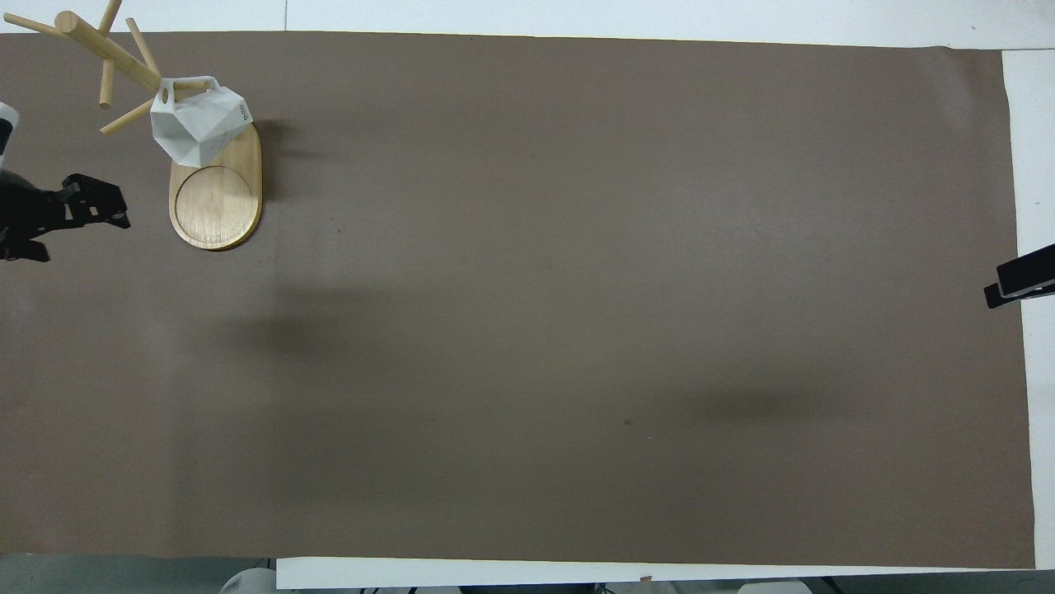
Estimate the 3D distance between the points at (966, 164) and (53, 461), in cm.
144.7
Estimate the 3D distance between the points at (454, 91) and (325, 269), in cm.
34.1
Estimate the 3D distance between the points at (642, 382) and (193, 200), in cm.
73.1
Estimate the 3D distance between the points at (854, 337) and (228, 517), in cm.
96.2
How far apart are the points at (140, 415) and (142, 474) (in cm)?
8.5
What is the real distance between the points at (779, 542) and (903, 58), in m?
0.770
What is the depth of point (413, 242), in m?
0.854
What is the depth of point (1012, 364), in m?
0.844
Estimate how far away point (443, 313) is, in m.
0.848
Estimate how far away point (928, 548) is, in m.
0.817
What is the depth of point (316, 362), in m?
0.842
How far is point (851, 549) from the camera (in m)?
0.819
